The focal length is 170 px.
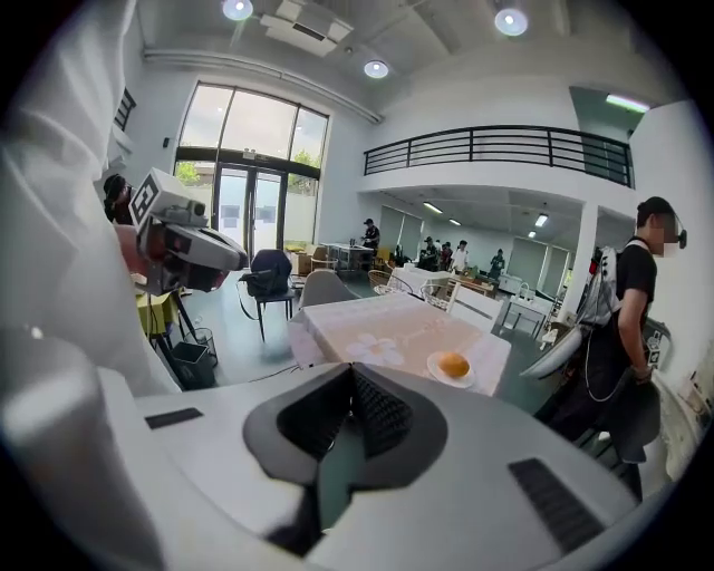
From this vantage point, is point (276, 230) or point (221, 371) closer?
point (221, 371)

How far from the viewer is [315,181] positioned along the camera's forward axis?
4.25m

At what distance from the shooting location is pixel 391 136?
379.1cm

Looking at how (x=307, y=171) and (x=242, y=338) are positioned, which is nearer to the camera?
(x=242, y=338)

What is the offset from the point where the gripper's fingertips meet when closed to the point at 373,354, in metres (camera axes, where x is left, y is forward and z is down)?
(-0.058, 0.383, 0.175)

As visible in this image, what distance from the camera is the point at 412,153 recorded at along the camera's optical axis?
3420 mm

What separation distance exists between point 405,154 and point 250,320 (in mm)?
4770

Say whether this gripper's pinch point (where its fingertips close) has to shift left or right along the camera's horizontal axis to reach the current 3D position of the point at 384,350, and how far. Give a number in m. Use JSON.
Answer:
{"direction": "right", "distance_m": 0.096}

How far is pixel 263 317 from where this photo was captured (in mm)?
1953

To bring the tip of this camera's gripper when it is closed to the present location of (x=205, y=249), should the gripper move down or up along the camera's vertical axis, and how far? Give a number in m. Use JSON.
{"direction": "up", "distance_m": 0.087}

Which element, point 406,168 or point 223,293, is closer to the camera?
point 223,293

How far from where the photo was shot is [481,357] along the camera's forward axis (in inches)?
19.62

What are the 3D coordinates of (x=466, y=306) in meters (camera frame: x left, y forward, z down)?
(-0.777, 1.052, 0.184)

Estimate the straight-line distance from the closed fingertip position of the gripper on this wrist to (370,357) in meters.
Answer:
0.41

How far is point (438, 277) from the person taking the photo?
7.624ft

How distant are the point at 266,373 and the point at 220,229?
3590mm

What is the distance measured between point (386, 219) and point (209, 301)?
18.974ft

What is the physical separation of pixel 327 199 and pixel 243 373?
4420 mm

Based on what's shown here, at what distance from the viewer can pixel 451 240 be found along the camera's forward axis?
257.08 inches

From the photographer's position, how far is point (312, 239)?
4.72m

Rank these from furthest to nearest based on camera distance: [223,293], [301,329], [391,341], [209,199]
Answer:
[209,199]
[223,293]
[301,329]
[391,341]

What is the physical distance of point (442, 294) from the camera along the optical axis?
239.3 centimetres

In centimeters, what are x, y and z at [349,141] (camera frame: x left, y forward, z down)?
(19.6, 410.7, -408.8)

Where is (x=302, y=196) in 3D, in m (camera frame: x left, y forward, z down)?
(1.455, 4.185, -2.265)

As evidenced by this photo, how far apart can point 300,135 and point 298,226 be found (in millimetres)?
2498

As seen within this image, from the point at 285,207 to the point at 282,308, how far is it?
289.9 centimetres

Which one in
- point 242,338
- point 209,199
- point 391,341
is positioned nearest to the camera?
point 391,341
